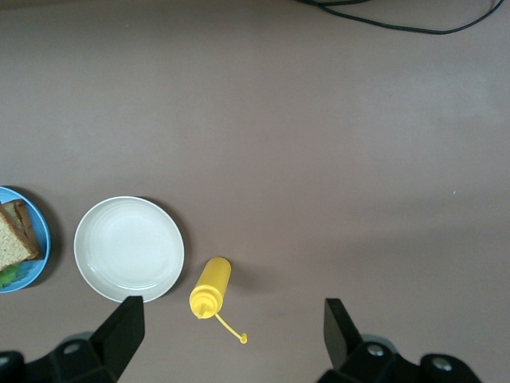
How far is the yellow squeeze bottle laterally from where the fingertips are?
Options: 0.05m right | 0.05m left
0.05m left
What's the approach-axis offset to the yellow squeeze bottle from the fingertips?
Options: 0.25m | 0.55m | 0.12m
0.25m
